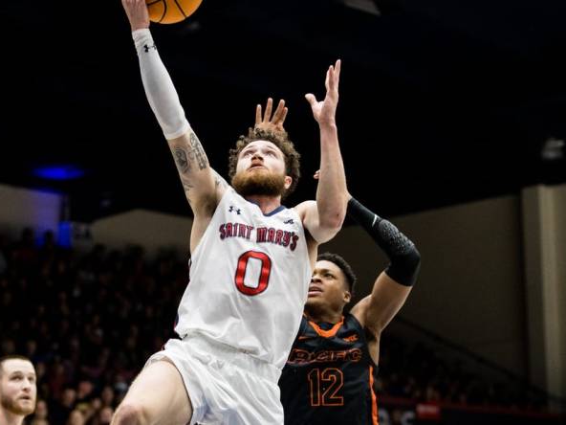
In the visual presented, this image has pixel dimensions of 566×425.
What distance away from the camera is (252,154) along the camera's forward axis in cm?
444

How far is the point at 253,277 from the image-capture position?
4092mm

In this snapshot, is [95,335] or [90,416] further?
[95,335]

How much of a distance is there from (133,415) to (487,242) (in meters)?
19.0

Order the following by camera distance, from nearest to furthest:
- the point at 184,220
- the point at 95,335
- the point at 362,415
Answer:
the point at 362,415 < the point at 95,335 < the point at 184,220

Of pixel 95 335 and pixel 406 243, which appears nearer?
pixel 406 243

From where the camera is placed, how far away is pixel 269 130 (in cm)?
478

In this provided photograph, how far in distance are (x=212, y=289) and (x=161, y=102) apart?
0.85 meters

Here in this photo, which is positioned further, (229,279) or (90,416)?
(90,416)

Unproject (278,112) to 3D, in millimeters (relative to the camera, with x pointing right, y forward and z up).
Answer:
(-23, 5011, 540)

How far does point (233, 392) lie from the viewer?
3.92 metres

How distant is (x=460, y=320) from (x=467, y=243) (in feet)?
5.97

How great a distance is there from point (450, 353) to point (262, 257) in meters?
18.8

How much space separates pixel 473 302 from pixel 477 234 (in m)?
1.62

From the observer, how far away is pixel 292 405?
5.13m

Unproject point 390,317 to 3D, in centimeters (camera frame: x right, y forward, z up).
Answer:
(62, 541, -61)

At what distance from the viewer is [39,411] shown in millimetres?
10787

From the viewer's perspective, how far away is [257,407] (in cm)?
397

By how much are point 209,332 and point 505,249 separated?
18.2 metres

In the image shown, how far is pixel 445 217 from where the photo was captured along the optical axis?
2248 cm

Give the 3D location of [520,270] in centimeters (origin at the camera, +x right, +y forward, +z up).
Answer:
(534, 2107, -130)

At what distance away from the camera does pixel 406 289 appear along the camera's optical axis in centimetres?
527

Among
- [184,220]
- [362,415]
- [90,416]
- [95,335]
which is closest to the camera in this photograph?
[362,415]
